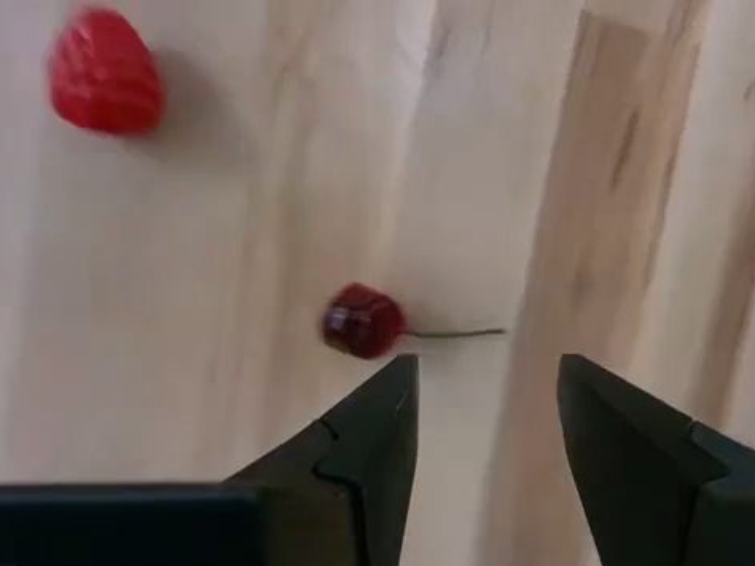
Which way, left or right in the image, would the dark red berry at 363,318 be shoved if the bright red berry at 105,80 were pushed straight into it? right
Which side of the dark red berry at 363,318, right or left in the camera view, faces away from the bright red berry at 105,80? right
